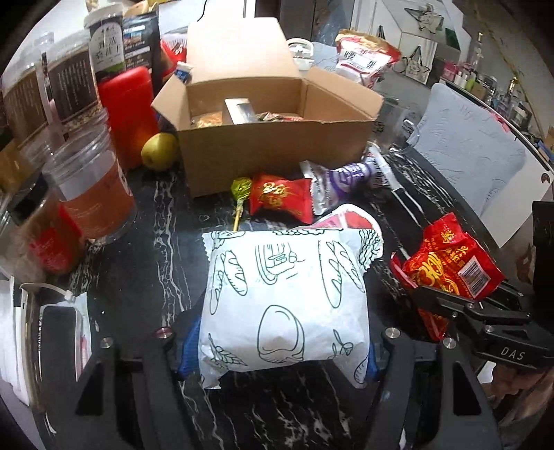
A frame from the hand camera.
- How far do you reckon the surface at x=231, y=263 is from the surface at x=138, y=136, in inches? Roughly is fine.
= 11
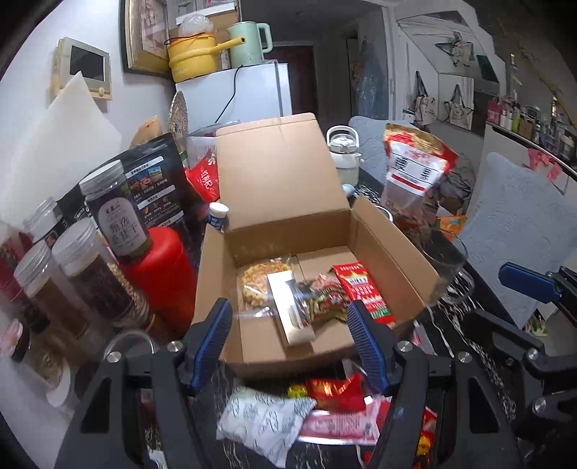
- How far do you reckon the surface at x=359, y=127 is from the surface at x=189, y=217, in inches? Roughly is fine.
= 31
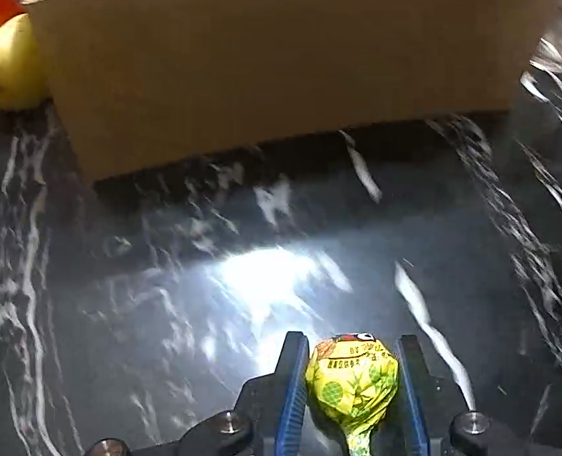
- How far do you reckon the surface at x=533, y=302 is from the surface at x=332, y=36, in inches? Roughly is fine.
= 5
